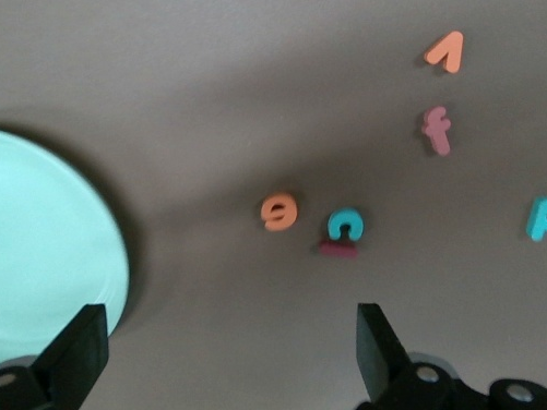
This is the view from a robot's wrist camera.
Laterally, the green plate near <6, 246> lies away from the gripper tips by 0.177 metres left.
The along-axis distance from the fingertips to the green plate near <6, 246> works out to 0.144 metres.
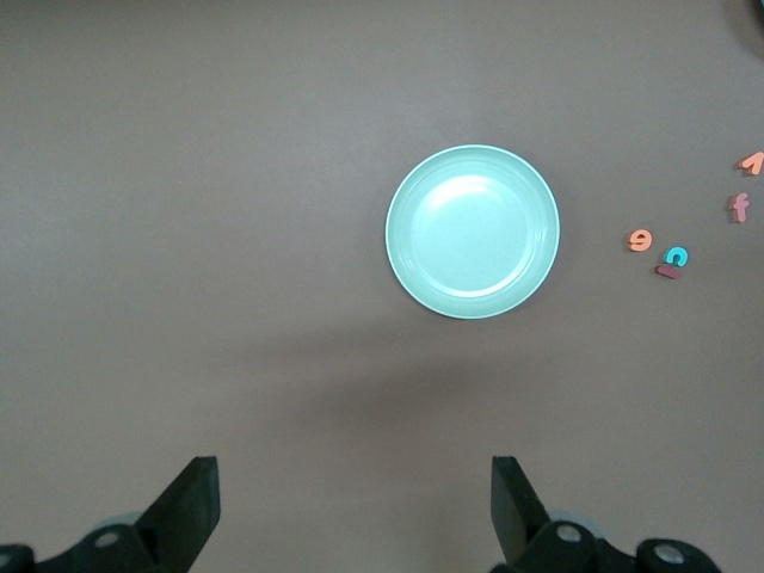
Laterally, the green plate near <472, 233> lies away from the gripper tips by 0.111 metres right.
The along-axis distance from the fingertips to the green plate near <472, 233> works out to 0.392 metres.
